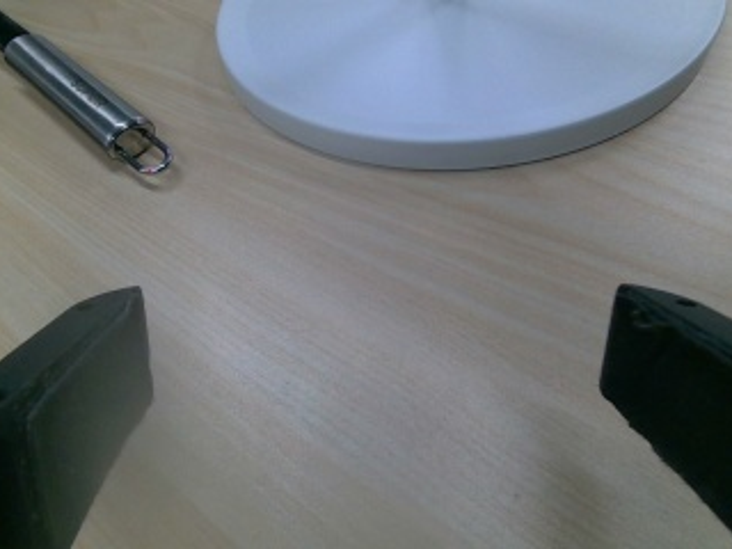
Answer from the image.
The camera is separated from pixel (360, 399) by 12.6 cm.
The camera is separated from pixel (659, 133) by 16.9 cm.
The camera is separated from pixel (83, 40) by 24.4 cm.
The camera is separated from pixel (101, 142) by 18.1 cm.
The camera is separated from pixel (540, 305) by 13.7 cm.
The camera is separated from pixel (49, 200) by 17.8 cm.
